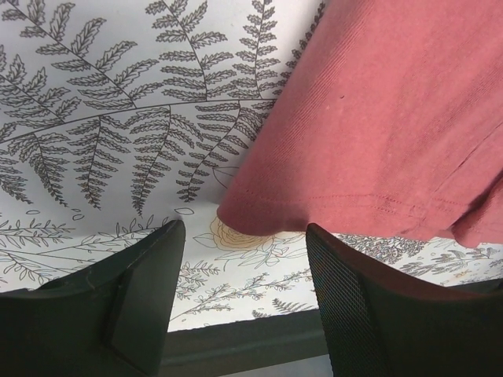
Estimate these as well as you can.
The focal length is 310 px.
- the pink cloth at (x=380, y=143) left-right offset from the fingertips: 6.1 cm right.
- the pink cloth along-axis offset from the fingertips: 2.2 cm.
